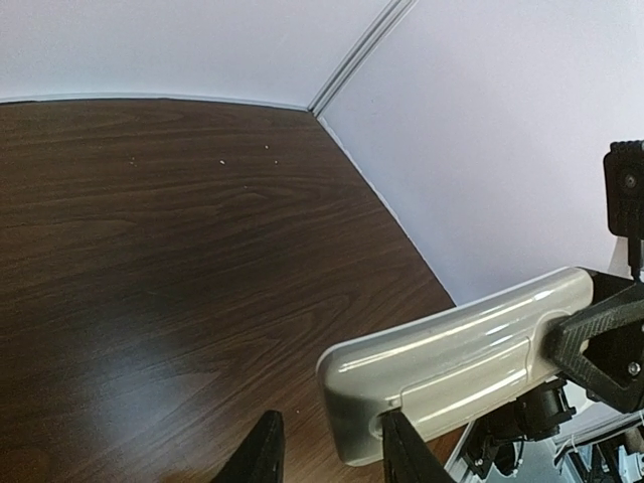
(1) In terms of depth, which comes first from the camera: point (468, 462) or point (550, 160)?
Solution: Point (468, 462).
(2) In terms of depth, which comes first from the camera: point (113, 339) or point (541, 103)?
Solution: Point (113, 339).
(3) In terms of depth, which comes first from the camera: point (389, 117) or point (108, 47)?
Solution: Point (108, 47).
(4) Determine whether point (397, 140) is positioned at a distance of less than 100 cm from the camera. Answer yes or no.
Solution: Yes.
(5) Roughly how far is point (108, 47) from point (113, 339) in the actual scene?
Solution: 41.5 cm.
